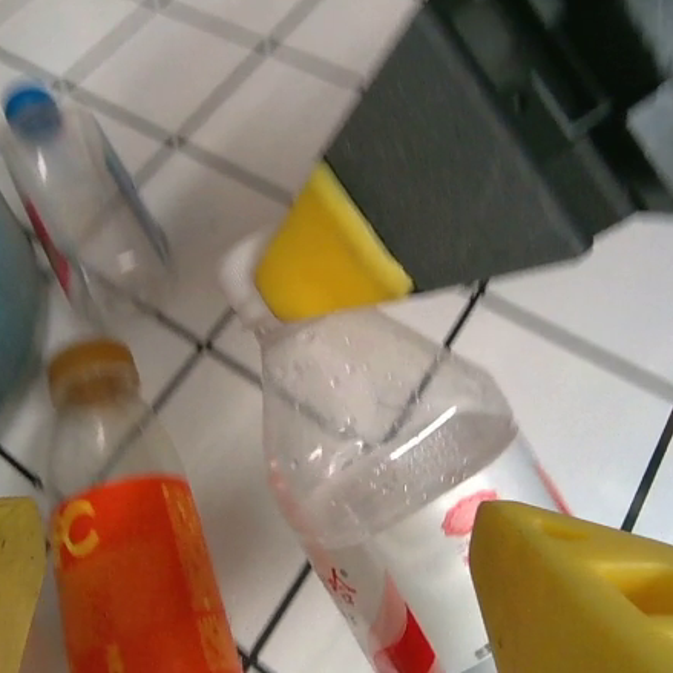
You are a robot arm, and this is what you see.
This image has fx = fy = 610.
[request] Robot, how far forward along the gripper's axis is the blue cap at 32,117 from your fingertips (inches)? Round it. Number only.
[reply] 11
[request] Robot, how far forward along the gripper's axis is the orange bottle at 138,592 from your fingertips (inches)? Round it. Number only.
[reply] 3
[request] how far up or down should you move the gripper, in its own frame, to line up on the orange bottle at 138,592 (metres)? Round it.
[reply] down by 0.10
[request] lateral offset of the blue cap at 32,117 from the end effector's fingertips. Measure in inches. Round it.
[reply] left by 5
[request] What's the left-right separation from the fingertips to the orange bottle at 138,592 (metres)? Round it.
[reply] left by 0.04
